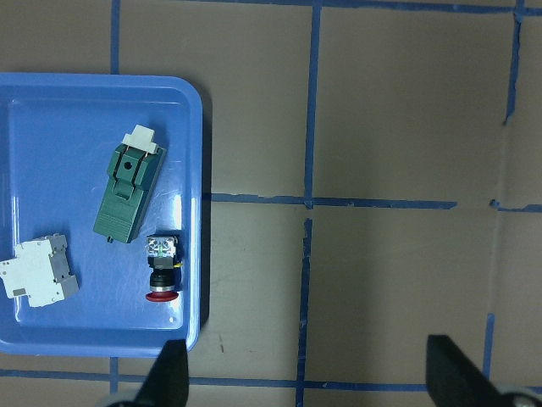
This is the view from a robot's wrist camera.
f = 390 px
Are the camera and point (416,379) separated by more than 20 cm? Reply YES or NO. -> YES
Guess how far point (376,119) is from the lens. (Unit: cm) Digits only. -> 48.3
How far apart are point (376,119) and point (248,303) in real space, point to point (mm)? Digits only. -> 279
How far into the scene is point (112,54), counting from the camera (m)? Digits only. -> 0.472
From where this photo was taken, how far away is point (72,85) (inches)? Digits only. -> 17.7
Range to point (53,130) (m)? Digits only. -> 0.478
